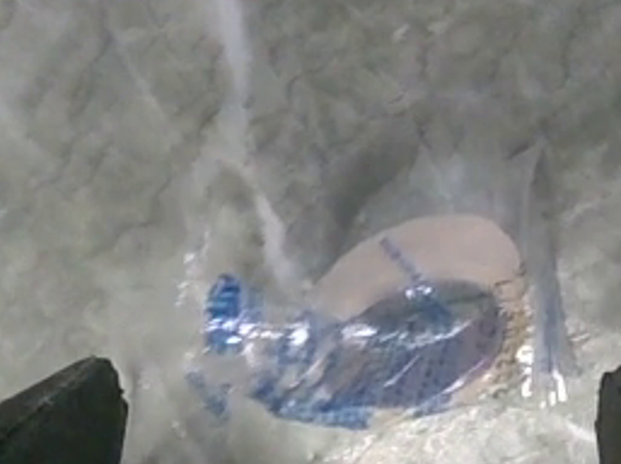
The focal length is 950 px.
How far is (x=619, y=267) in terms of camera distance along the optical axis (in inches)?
5.98

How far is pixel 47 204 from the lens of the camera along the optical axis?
167 millimetres

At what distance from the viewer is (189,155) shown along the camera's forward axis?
158mm

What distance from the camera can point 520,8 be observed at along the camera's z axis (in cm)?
13.8

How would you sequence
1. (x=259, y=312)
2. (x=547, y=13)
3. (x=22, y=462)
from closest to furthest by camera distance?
(x=22, y=462) → (x=547, y=13) → (x=259, y=312)

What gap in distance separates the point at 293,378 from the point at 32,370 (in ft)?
0.164

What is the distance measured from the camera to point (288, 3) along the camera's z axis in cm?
14.4

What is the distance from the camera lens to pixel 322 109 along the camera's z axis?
15.0 centimetres

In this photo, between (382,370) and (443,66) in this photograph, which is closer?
(443,66)

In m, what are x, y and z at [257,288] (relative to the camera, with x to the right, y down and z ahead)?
(-0.009, 0.010, 0.166)

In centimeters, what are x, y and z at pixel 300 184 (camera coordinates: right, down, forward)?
(-0.1, -0.8, 15.6)

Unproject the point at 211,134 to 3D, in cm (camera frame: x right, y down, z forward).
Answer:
(-1.6, -1.6, 15.5)

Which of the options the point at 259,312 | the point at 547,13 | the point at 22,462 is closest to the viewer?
the point at 22,462

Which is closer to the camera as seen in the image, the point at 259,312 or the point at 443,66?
the point at 443,66

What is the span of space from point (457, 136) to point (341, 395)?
0.177 feet

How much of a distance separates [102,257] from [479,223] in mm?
66

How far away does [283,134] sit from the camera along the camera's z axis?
153 mm

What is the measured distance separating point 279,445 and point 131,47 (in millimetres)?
78

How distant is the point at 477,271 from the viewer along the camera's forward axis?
0.516 feet

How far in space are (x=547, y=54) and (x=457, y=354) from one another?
0.055 m

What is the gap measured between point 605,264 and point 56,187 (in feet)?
0.304

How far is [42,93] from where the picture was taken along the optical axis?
0.158m

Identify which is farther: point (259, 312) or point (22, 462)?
point (259, 312)
